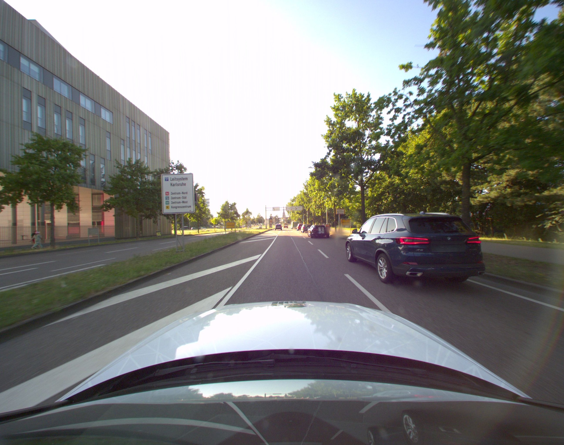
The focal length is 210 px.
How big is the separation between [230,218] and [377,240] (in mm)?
74240

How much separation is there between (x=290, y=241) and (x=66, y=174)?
59.9 ft

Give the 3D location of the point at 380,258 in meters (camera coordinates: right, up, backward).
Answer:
(2.43, -0.94, -5.41)

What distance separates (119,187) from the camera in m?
25.4

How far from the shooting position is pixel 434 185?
20643mm

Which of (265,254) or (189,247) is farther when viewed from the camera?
(189,247)

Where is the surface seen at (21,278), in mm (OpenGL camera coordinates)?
(-8762, -1862, -6994)

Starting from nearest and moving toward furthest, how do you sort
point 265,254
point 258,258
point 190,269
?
point 190,269 → point 258,258 → point 265,254

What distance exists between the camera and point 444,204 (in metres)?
23.1

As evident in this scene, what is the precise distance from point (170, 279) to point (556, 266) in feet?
36.4

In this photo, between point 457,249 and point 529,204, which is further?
point 529,204

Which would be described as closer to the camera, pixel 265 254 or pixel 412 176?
pixel 265 254

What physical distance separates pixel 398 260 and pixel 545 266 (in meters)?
5.48

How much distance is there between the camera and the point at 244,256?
9835 millimetres

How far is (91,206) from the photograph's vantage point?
3236cm

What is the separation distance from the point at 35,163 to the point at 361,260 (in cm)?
2251

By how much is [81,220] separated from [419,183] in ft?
153

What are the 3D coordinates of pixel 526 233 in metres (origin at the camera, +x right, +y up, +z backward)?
(18.75, -0.92, -16.45)

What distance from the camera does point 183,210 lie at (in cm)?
1071

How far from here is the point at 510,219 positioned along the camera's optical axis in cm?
1791

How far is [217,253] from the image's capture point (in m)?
11.3

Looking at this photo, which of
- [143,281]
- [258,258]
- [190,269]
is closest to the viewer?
[143,281]

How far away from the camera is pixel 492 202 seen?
17419mm
